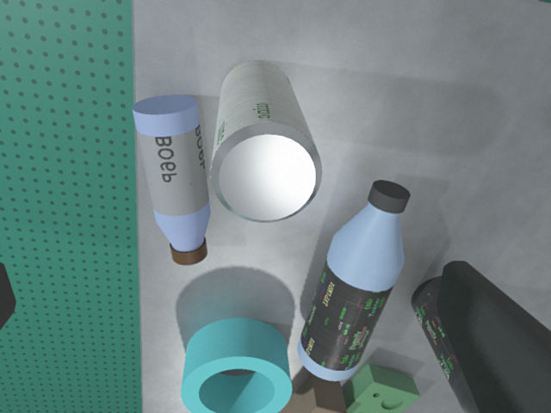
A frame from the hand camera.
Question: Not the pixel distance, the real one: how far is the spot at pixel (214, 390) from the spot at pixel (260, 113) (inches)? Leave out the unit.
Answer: 14.0

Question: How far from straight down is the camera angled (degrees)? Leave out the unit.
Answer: 32

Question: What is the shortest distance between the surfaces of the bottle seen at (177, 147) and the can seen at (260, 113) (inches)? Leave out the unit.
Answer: 0.6

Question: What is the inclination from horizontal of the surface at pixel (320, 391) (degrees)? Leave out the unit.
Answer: 90

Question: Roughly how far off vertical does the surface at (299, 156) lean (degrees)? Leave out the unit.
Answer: 90

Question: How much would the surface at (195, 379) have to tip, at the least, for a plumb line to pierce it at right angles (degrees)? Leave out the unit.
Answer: 0

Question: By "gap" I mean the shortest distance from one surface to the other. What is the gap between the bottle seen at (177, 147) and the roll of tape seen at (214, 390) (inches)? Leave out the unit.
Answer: 4.1

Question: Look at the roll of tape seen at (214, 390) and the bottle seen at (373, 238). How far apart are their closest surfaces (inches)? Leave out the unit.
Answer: 0.6

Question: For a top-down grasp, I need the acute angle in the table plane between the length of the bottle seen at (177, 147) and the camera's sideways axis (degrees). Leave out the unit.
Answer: 89

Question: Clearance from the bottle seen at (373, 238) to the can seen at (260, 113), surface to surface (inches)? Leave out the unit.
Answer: 3.2

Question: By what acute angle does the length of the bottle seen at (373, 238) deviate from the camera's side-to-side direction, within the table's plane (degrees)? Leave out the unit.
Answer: 79

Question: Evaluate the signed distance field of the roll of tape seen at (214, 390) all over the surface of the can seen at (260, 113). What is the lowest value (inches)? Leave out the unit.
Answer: 8.1

